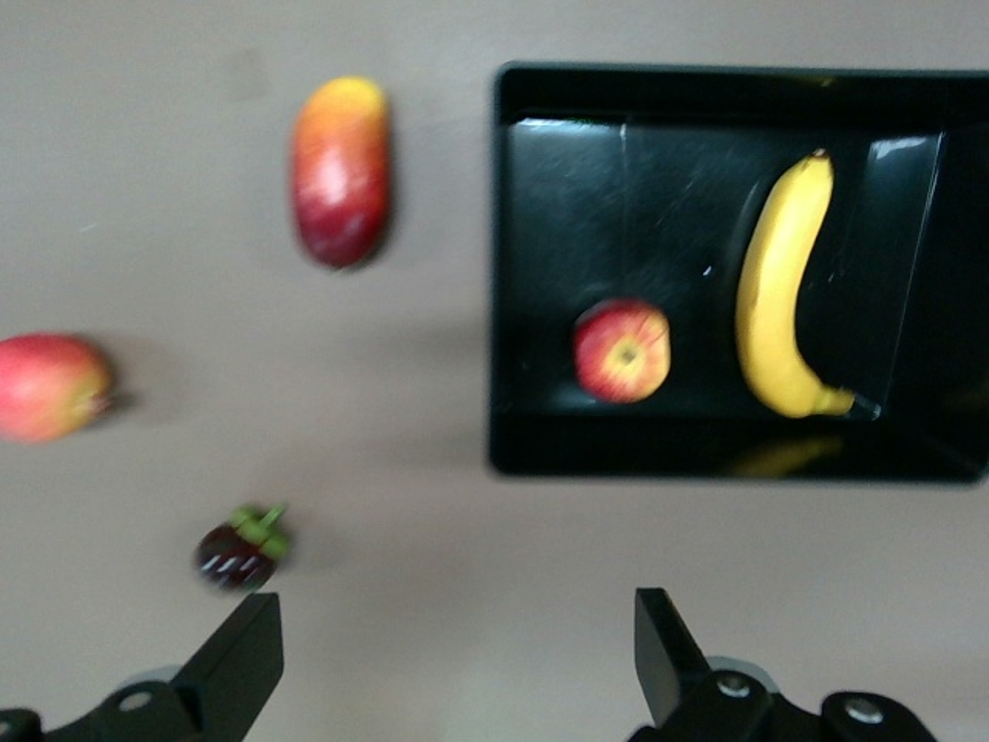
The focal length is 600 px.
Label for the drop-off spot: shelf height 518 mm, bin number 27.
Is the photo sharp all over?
No, it looks somewhat soft and blurry, especially on the left side.
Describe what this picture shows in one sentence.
A robot gripper is over a pale surface with a black tray holding a banana and a red and yellow fruit, while more fruit lies to the left of the tray.
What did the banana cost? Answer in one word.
Unknown
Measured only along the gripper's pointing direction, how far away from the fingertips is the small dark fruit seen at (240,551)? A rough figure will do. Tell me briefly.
28 centimeters.
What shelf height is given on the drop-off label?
518 mm
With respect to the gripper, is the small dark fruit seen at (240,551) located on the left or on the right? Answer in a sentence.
The answer is left.
